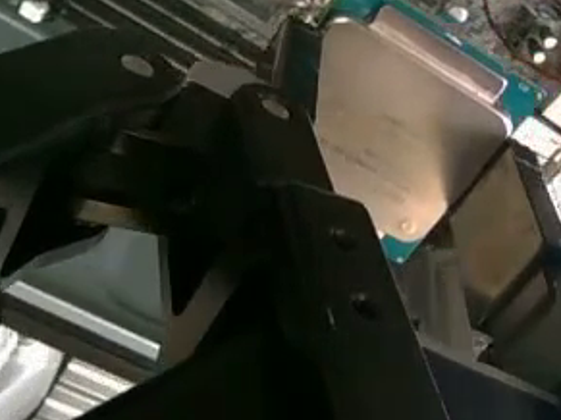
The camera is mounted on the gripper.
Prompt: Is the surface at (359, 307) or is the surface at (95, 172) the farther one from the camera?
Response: surface at (95, 172)

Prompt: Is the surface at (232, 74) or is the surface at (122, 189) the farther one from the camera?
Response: surface at (232, 74)

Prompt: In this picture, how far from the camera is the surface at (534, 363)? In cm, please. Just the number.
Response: 10.5

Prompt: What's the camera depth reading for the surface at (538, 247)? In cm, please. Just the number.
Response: 12.4

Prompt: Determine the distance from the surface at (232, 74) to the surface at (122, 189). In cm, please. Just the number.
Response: 3.1

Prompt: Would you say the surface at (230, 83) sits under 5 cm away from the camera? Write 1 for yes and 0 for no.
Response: 0

